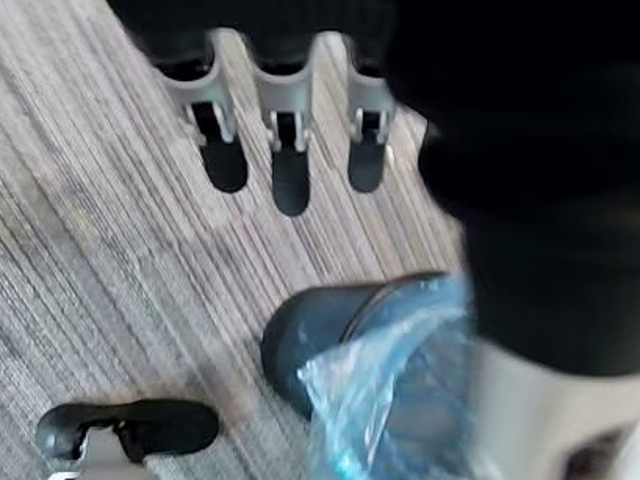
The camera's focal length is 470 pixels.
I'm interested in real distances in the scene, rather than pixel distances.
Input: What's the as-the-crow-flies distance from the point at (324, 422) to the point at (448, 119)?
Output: 29.5 cm.
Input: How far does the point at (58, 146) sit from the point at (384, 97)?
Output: 47.9 cm.
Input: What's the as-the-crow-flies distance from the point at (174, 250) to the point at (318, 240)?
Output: 18.1 cm.
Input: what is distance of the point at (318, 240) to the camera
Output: 62.5 cm.
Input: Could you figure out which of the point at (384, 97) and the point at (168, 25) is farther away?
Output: The point at (384, 97).
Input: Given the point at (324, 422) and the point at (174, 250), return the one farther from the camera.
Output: The point at (174, 250).
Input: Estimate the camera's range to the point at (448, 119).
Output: 5.5 cm.
